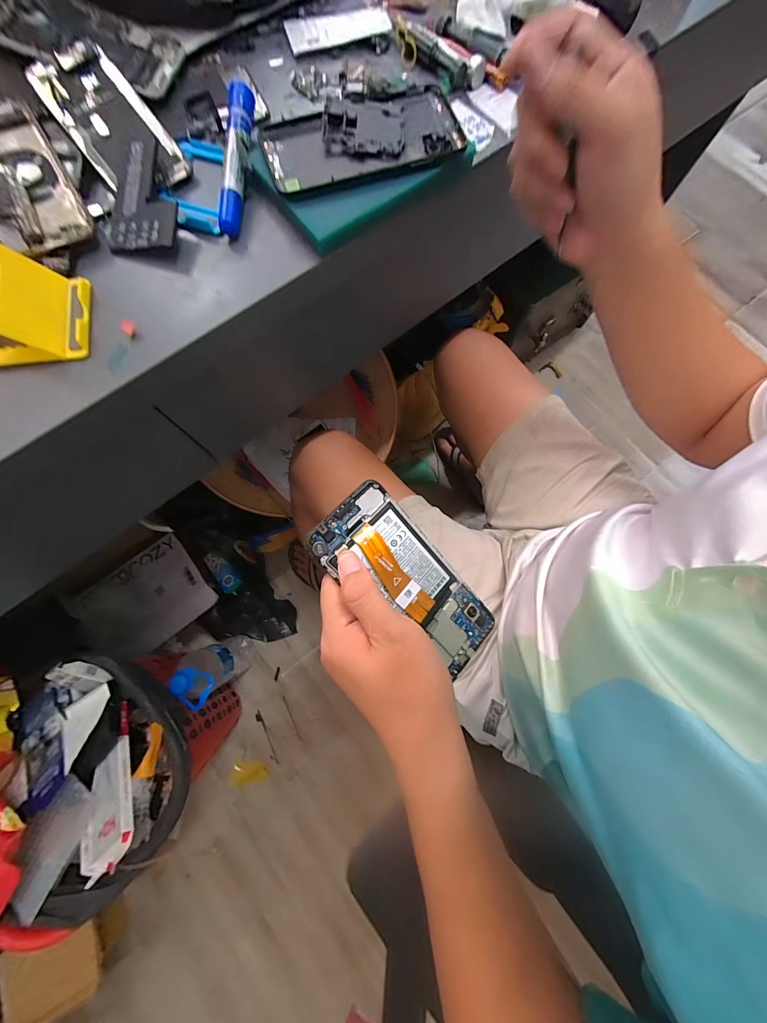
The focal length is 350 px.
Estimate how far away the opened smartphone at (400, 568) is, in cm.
26.3
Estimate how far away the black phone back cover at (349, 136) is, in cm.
29.0
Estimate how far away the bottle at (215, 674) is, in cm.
74.2
